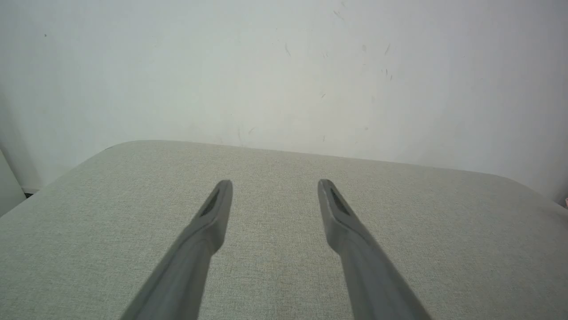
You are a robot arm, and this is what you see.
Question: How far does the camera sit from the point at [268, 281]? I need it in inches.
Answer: 8.7

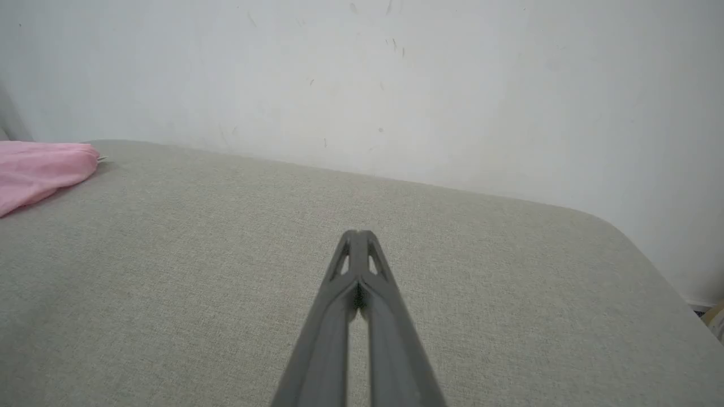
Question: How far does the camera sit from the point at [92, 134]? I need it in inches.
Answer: 29.9

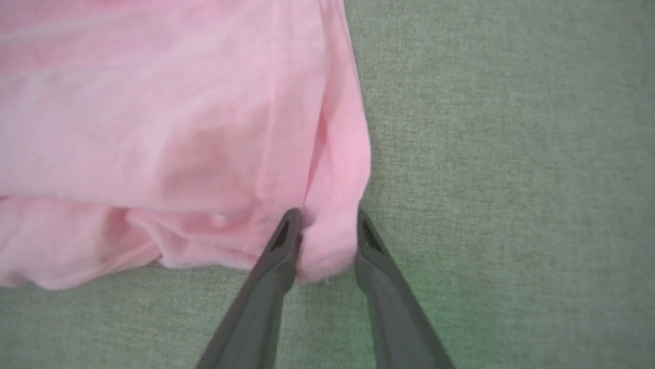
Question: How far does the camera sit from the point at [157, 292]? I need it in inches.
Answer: 3.8

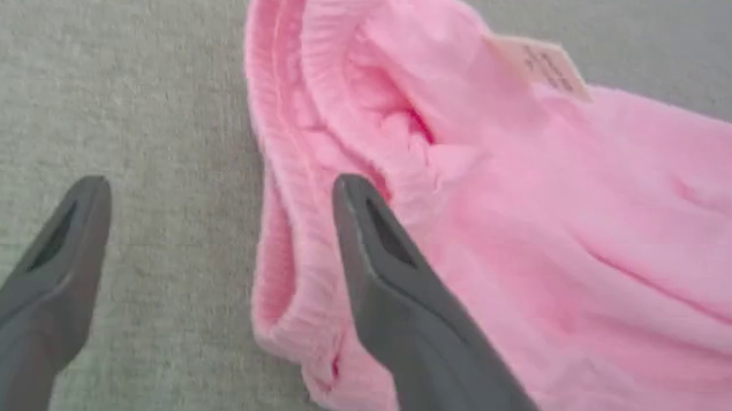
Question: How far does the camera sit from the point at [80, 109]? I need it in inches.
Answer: 6.0

